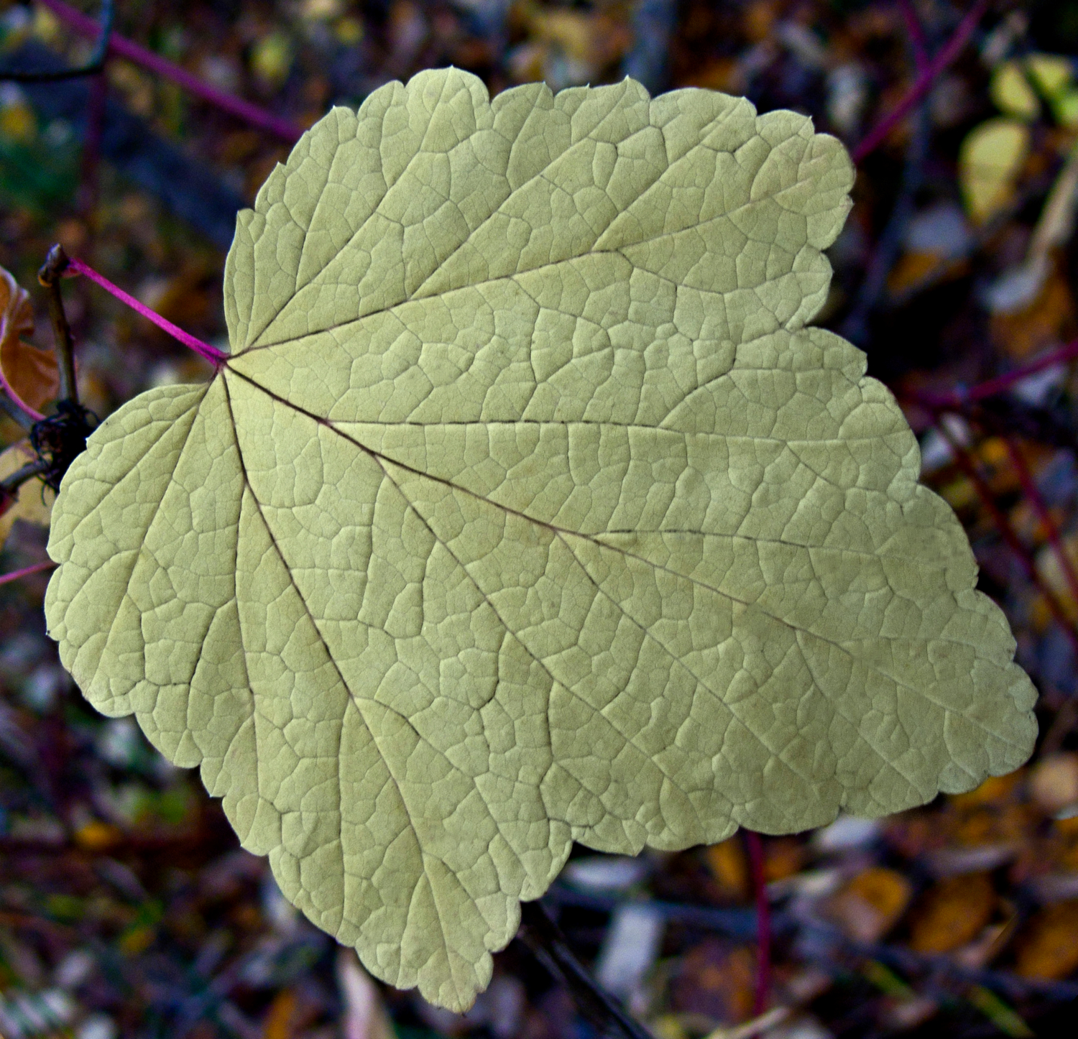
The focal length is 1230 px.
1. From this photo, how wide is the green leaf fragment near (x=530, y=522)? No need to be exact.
3in.
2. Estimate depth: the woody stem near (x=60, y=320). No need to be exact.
4in.
